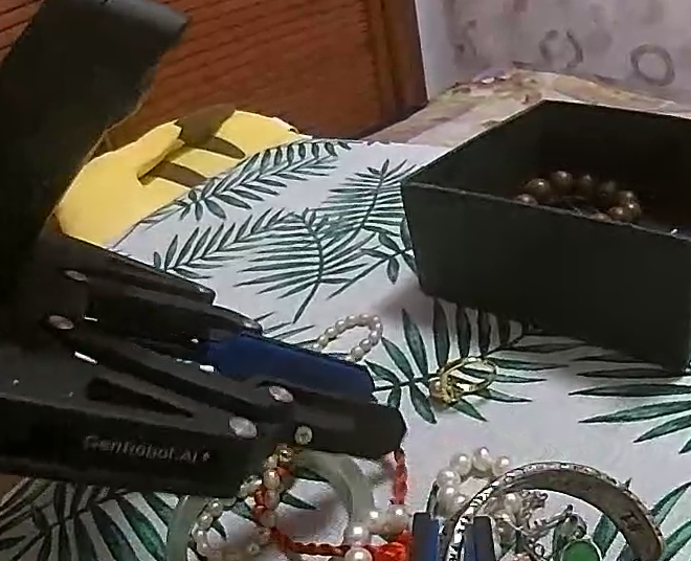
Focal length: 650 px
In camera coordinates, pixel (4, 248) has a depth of 12.4 centimetres.
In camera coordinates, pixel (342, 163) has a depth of 47.0 centimetres.
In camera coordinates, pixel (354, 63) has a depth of 136.3 centimetres.
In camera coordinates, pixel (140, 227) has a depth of 46.3 centimetres.
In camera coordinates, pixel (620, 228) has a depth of 20.3 centimetres.
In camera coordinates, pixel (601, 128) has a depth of 31.8 centimetres.
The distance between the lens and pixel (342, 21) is 130.7 centimetres.
